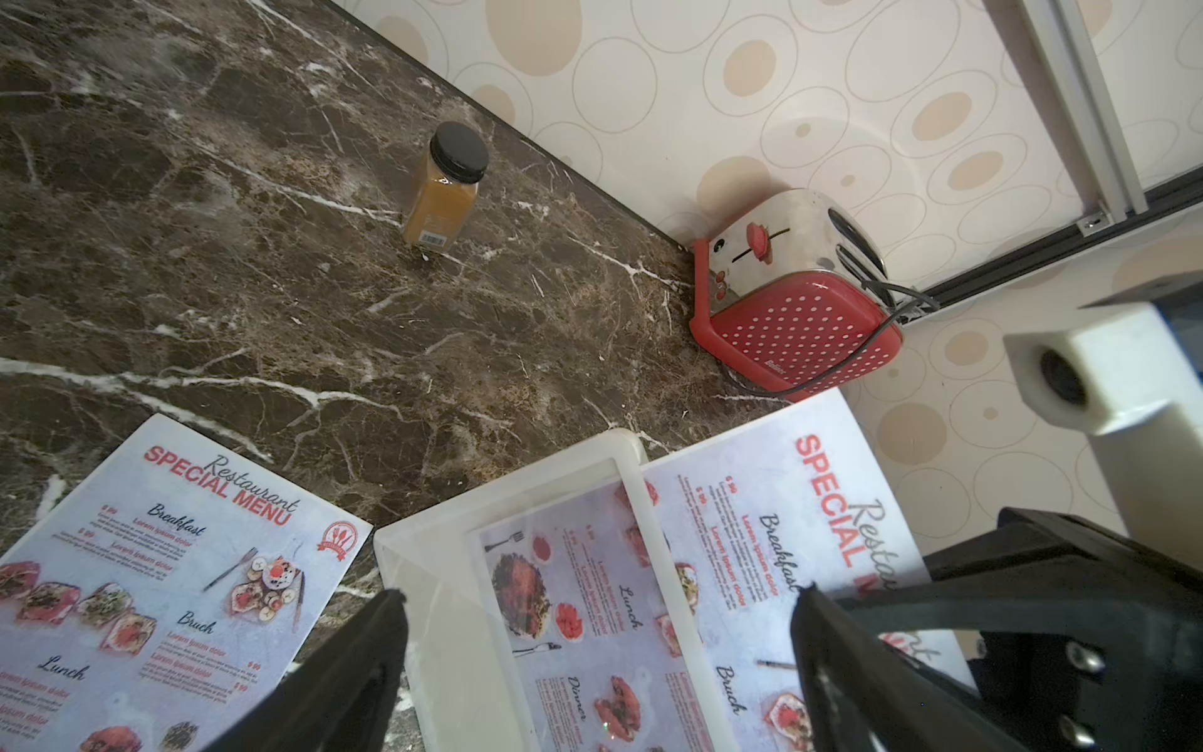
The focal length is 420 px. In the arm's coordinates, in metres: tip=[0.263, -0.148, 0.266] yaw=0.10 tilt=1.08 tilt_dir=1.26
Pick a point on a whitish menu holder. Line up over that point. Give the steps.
Whitish menu holder: pixel (470, 700)
Going straight down, the gripper lands at: (362, 609)
Offset right in the picture ≈ 0.054 m
Offset up in the picture ≈ -0.043 m
Picture right, in the arm's axes = (cos(yaw), sin(yaw)) = (cos(0.10), sin(0.10)) = (0.995, 0.100)
Picture up, in the arm's axes = (-sin(yaw), cos(yaw)) = (-0.100, 0.995)
Move = offset right × picture right + offset up × picture up = 0.054 × (0.995, 0.100) + (-0.043) × (-0.100, 0.995) = (0.058, -0.037) m
Target = tip + move = (0.263, -0.148) + (0.058, -0.037) = (0.321, -0.185) m
Length of the move = √(0.058² + (-0.037)²) = 0.069 m
Lined up before moving (within 0.02 m)? 0.069 ≥ 0.02, so no
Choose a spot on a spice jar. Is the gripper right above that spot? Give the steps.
Spice jar: pixel (453, 165)
Going straight down, the gripper lands at: (362, 609)
Offset right in the picture ≈ -0.022 m (measured parallel to the ground, though from here the point appears right of the landing spot)
Offset up in the picture ≈ 0.277 m
Picture right, in the arm's axes = (cos(yaw), sin(yaw)) = (cos(0.10), sin(0.10)) = (0.995, 0.100)
Picture up, in the arm's axes = (-sin(yaw), cos(yaw)) = (-0.100, 0.995)
Move = offset right × picture right + offset up × picture up = -0.022 × (0.995, 0.100) + 0.277 × (-0.100, 0.995) = (-0.050, 0.273) m
Target = tip + move = (0.263, -0.148) + (-0.050, 0.273) = (0.213, 0.125) m
Length of the move = √((-0.050)² + 0.273²) = 0.278 m
Lined up (within 0.02 m)? 0.278 ≥ 0.02, so no
